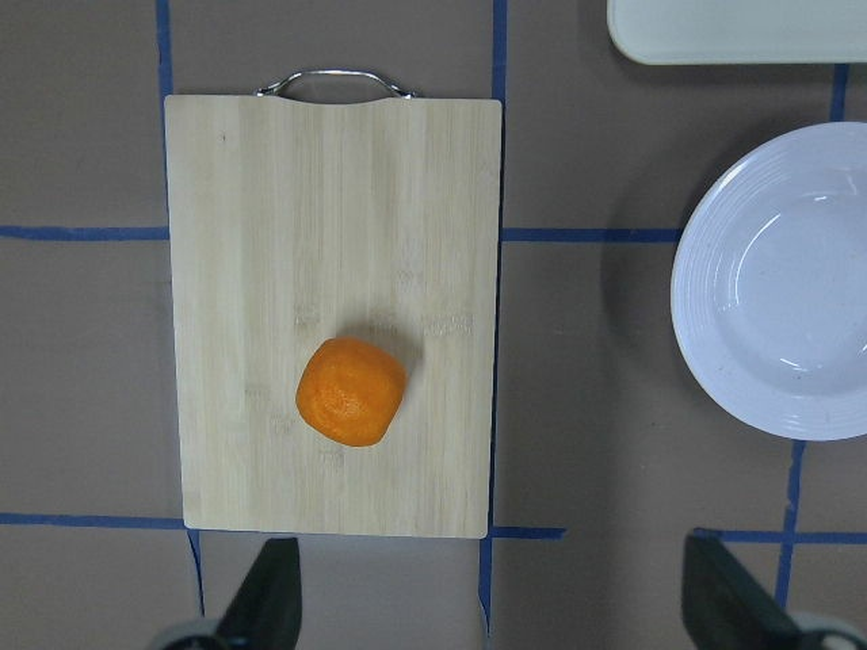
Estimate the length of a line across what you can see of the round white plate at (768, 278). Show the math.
Physical span ≈ 20.5 cm
Edge pixels: (769, 141), (769, 432)
Apparent span = 432 − 141 = 291 px
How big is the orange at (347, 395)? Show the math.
Physical span ≈ 6.8 cm
Edge pixels: (327, 436), (372, 346)
Apparent span = √((372 − 327)² + (436 − 346)²) = 101 px
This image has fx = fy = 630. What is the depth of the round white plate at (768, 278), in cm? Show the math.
Depth = focal length × physical span ÷ apparent span = 630 × 20.5 ÷ 291 = 44.4 cm
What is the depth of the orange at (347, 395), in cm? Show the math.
Depth = focal length × physical span ÷ apparent span = 630 × 6.8 ÷ 101 = 42.4 cm
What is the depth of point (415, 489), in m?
0.49
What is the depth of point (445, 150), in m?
0.45
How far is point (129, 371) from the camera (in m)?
0.49
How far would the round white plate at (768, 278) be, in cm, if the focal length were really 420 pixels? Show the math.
Depth = focal length × physical span ÷ apparent span = 420 × 20.5 ÷ 291 = 29.6 cm
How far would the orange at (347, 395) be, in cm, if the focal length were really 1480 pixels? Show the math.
Depth = focal length × physical span ÷ apparent span = 1480 × 6.8 ÷ 101 = 99.6 cm
